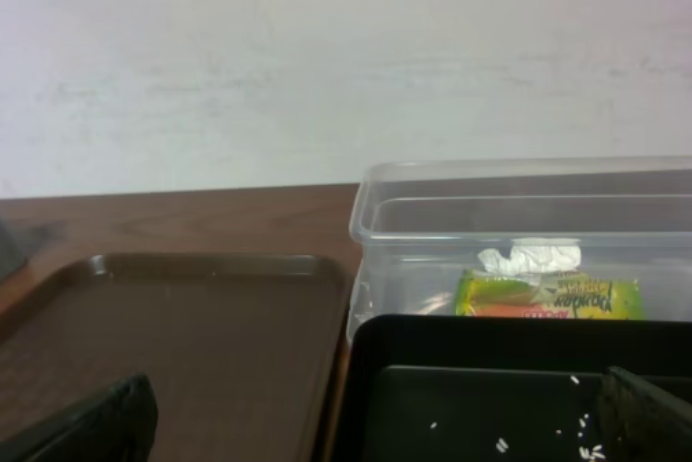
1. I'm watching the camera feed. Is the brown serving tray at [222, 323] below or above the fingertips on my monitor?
above
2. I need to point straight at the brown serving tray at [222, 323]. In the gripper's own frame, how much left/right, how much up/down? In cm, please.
12.3 left, 14.4 down
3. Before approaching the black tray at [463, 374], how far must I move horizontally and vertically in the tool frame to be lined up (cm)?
6.7 right, 14.1 down
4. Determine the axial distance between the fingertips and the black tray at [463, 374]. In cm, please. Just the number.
17.7
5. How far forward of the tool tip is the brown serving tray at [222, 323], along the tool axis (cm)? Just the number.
24.3
